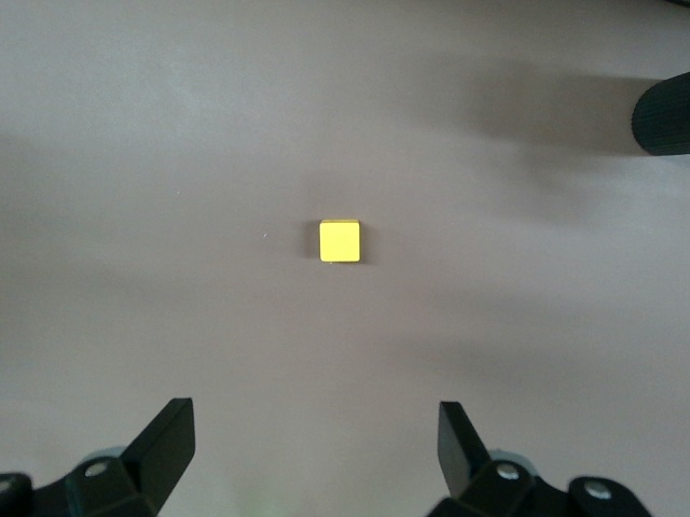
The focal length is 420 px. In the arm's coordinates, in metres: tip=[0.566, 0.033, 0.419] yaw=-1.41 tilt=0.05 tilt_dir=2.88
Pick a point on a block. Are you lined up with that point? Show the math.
Block: pixel (341, 239)
Spot straight below the gripper: (342, 258)
Offset right in the image: about -0.002 m
Offset up in the image: about 0.025 m
Image right, in the arm's axes = (cos(yaw), sin(yaw)) = (cos(-1.41), sin(-1.41)) = (0.160, -0.987)
Image up, in the arm's axes = (-sin(yaw), cos(yaw)) = (0.987, 0.160)
Move = offset right * image right + offset up * image up = -0.002 * (0.160, -0.987) + 0.025 * (0.987, 0.160) = (0.024, 0.006) m
New position = tip + move = (0.566, 0.033) + (0.024, 0.006) = (0.590, 0.039) m
Distance to move = sqrt(0.024^2 + 0.006^2) = 0.025 m
Lined up (within 0.02 m)? 0.025 >= 0.02, so no
